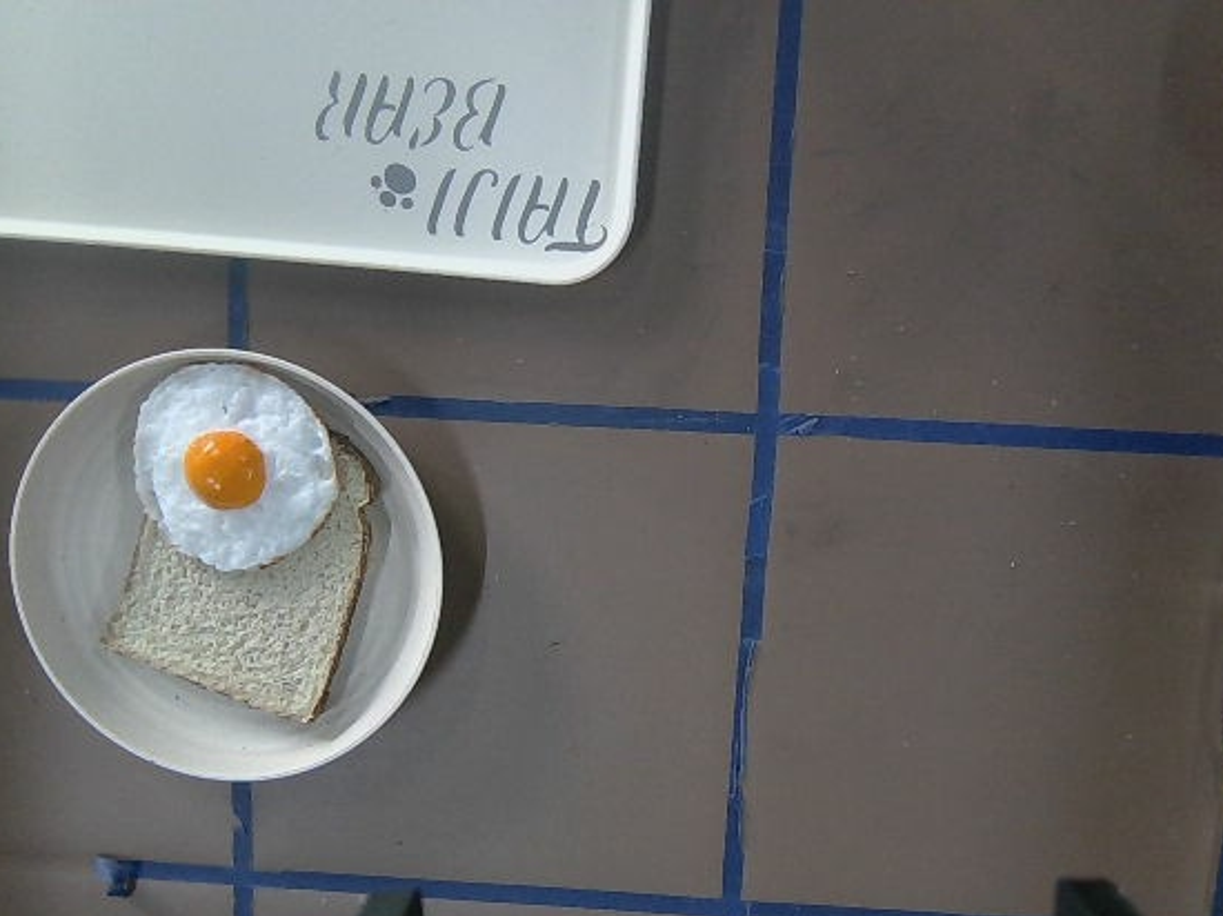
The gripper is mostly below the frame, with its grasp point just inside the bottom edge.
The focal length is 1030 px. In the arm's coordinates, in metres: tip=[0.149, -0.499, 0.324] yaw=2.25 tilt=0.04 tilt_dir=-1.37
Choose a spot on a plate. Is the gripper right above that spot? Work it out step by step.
Plate: pixel (76, 523)
Going straight down, the gripper lands at: (710, 592)
Offset right in the picture ≈ -0.293 m
Offset up in the picture ≈ 0.038 m
Picture right, in the arm's axes = (cos(yaw), sin(yaw)) = (cos(2.25), sin(2.25)) = (-0.628, 0.778)
Picture up, in the arm's axes = (-sin(yaw), cos(yaw)) = (-0.778, -0.628)
Move = offset right × picture right + offset up × picture up = -0.293 × (-0.628, 0.778) + 0.038 × (-0.778, -0.628) = (0.154, -0.252) m
New position = tip + move = (0.149, -0.499) + (0.154, -0.252) = (0.303, -0.751) m
Length of the move = √(0.154² + (-0.252)²) = 0.295 m
Lined up (within 0.02 m)? 0.295 ≥ 0.02, so no
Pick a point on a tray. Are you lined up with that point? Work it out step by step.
Tray: pixel (401, 134)
Going straight down, the gripper lands at: (710, 592)
Offset right in the picture ≈ -0.134 m
Offset up in the picture ≈ 0.210 m
Picture right, in the arm's axes = (cos(yaw), sin(yaw)) = (cos(2.25), sin(2.25)) = (-0.628, 0.778)
Picture up, in the arm's axes = (-sin(yaw), cos(yaw)) = (-0.778, -0.628)
Move = offset right × picture right + offset up × picture up = -0.134 × (-0.628, 0.778) + 0.210 × (-0.778, -0.628) = (-0.079, -0.236) m
New position = tip + move = (0.149, -0.499) + (-0.079, -0.236) = (0.070, -0.735) m
Length of the move = √((-0.079)² + (-0.236)²) = 0.249 m
Lined up (within 0.02 m)? 0.249 ≥ 0.02, so no
